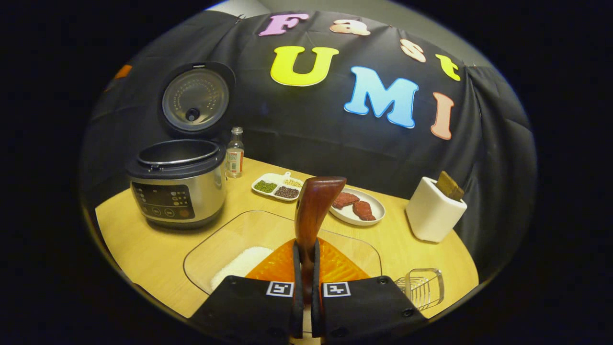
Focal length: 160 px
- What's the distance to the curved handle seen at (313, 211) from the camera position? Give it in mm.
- 99 millimeters or so.
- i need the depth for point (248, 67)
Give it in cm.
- It's 58.1 centimeters away.
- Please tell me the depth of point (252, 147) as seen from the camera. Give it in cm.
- About 79.4 centimeters from the camera.
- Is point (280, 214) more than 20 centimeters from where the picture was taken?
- Yes.
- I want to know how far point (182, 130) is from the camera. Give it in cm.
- 29.4 centimeters from the camera.
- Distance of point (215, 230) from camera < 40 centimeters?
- Yes.
